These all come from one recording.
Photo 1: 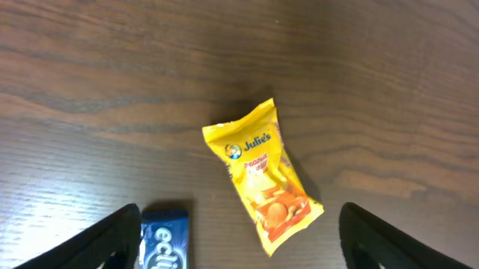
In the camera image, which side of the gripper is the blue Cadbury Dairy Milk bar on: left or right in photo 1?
Left
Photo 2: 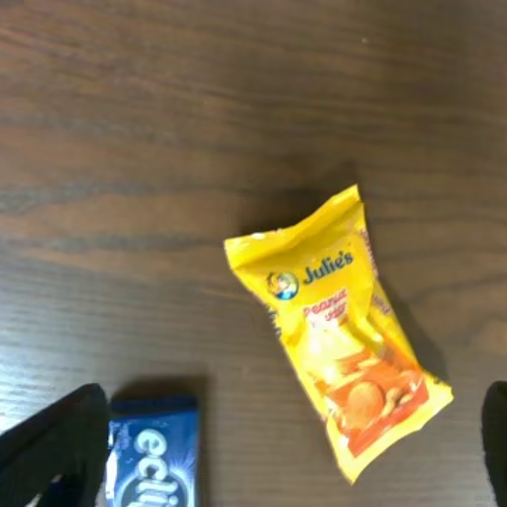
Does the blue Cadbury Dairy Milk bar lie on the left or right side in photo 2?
Left
